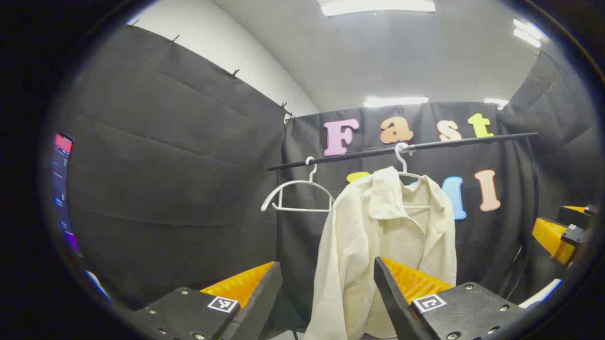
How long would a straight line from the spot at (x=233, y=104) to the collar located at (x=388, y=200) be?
122.8cm

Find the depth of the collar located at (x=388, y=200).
41.0cm

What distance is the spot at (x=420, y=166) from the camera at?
100.7cm

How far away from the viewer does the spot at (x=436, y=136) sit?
101.3cm

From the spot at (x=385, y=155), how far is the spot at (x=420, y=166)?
26.5cm

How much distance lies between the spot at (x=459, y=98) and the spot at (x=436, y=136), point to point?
210.9cm

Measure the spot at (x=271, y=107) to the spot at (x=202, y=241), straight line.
135.9cm

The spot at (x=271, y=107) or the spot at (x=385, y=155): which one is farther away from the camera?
the spot at (x=271, y=107)

